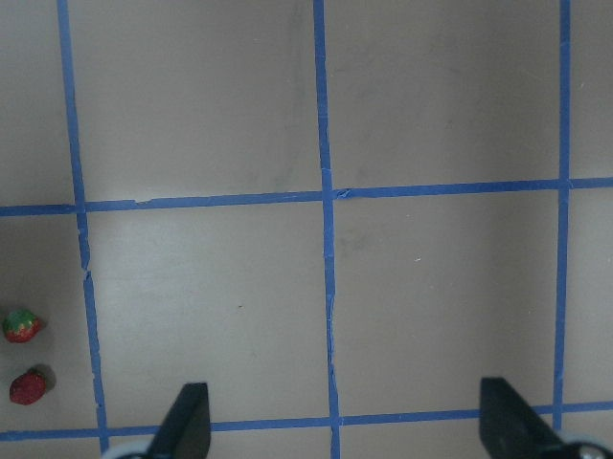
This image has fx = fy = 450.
Q: Suppose you drive the end effector forward by 20in. Would you still come up short of the strawberry at (20,327)? True or false?
A: false
Q: Figure out whether the strawberry at (20,327) lies left or right of the hand.
A: left
